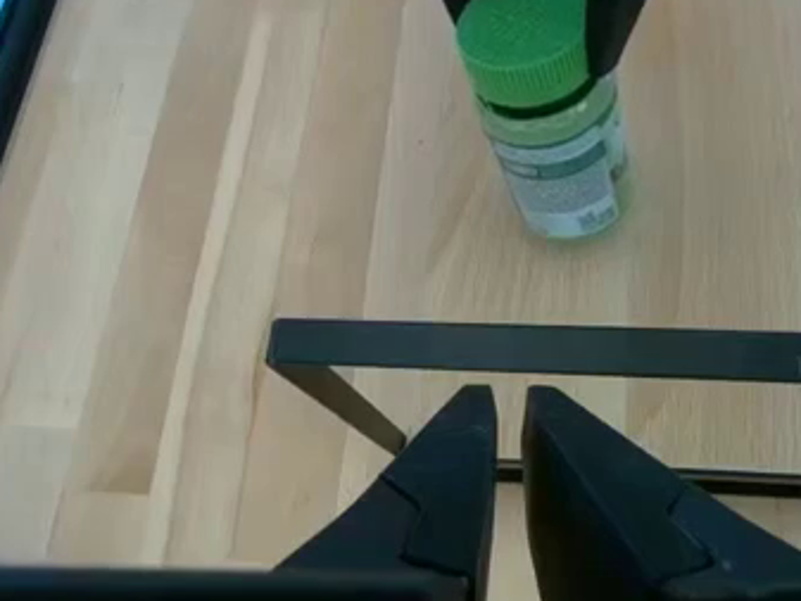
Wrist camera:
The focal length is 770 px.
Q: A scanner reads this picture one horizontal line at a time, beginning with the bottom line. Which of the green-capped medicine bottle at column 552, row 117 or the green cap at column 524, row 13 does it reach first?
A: the green-capped medicine bottle
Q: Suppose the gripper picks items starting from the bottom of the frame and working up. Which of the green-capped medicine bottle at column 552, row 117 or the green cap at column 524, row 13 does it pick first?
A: the green-capped medicine bottle
